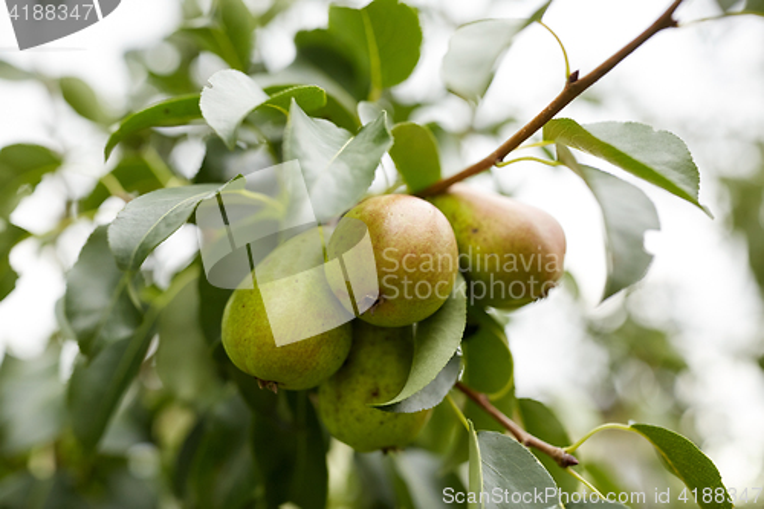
Which of the green leaf at <634, 152> and the thin twig at <518, 430> is at the greater distance from the camera? Tell me briefly.

It's the thin twig.

For my lab report, what is the width of the thin twig at <518, 430> in meters? Tell me briefly.

About 0.006 metres, judging by the image.

Estimate depth: the green pear at <288, 318>. I need it in meters. Tell me briefly.

Roughly 0.300 metres from the viewpoint.

